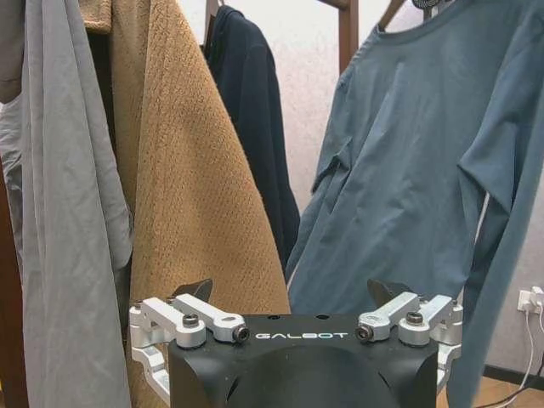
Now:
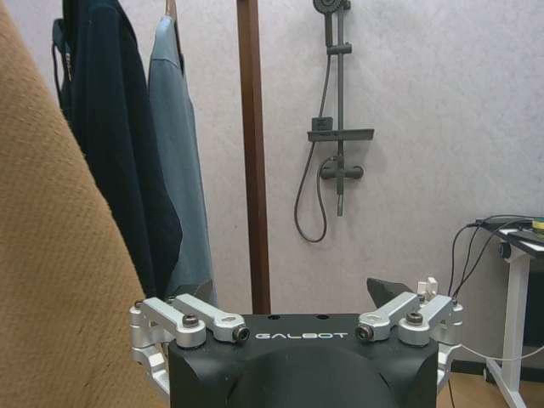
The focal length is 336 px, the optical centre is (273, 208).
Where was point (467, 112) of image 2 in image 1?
out of view
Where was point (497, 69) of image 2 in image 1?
out of view
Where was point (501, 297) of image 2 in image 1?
out of view
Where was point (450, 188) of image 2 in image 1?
out of view
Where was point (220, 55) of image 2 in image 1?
[315, 57]
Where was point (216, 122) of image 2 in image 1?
[308, 121]
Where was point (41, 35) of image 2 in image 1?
hidden
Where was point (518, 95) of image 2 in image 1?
out of view
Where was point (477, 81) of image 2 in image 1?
out of view
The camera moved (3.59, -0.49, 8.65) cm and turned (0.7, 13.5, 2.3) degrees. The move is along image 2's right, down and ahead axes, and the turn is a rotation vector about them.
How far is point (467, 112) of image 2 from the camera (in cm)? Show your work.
Match in image 1: out of view, so can't triangulate
Depth ≈ 139.4 cm
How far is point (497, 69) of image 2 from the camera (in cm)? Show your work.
Match in image 1: out of view, so can't triangulate
Depth ≈ 134.5 cm
